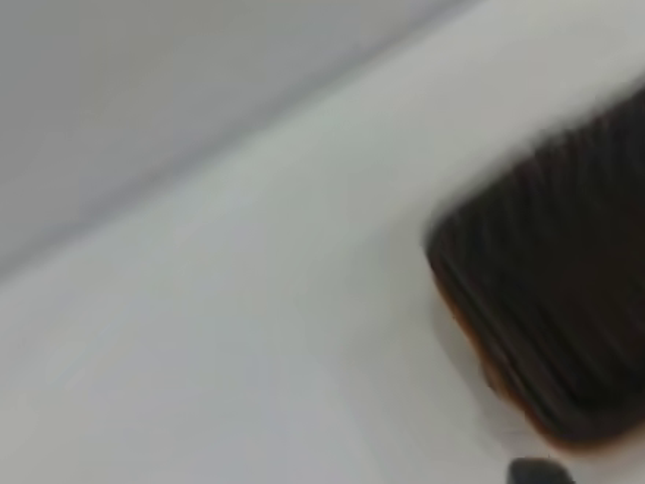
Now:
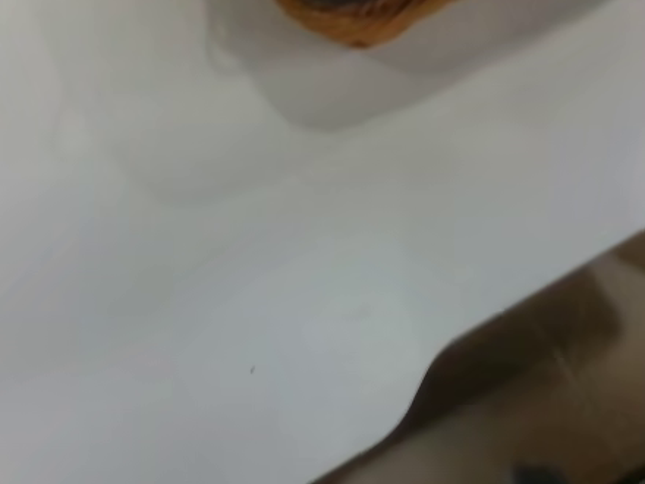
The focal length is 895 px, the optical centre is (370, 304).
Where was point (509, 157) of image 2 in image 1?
out of view
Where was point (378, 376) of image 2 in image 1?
out of view
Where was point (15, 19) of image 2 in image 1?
[350, 439]
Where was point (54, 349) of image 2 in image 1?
out of view
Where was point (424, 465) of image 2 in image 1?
out of view
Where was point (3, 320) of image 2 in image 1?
out of view
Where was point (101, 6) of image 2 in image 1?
[407, 424]
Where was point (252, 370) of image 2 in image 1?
out of view
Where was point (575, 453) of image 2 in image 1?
out of view
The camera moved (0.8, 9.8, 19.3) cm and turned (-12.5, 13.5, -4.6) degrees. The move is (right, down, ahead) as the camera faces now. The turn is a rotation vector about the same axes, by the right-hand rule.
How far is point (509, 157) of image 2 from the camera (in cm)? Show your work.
Same point in image 1: out of view, so can't triangulate
Estimated depth ≈ 48.7 cm
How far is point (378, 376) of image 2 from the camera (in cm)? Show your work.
Same point in image 1: out of view, so can't triangulate
Estimated depth ≈ 45.8 cm
